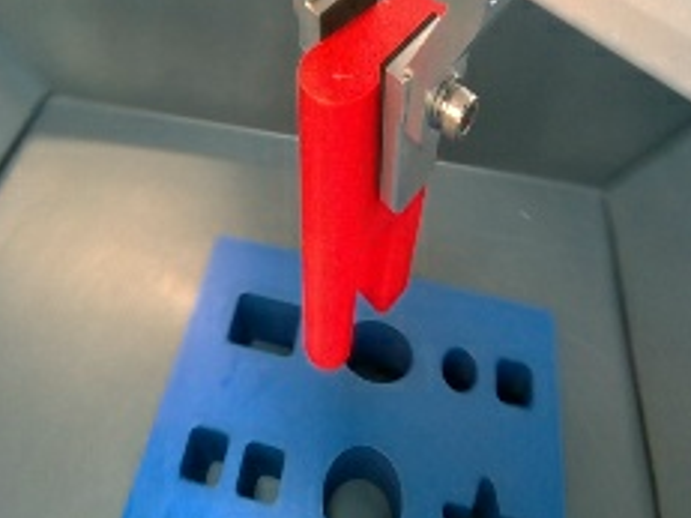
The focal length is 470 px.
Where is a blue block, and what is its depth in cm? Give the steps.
Location: (246, 510)
Edge pixels: (151, 435), (557, 435)
Size in the image = 557 - 151 = 406 px
Real size ~ 23.0 cm
Distance = focal length * real size / size in the image = 470 * 23.0 / 406 = 26.6 cm
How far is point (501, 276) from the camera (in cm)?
37.3
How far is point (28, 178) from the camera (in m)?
0.407
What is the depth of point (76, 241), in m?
0.378
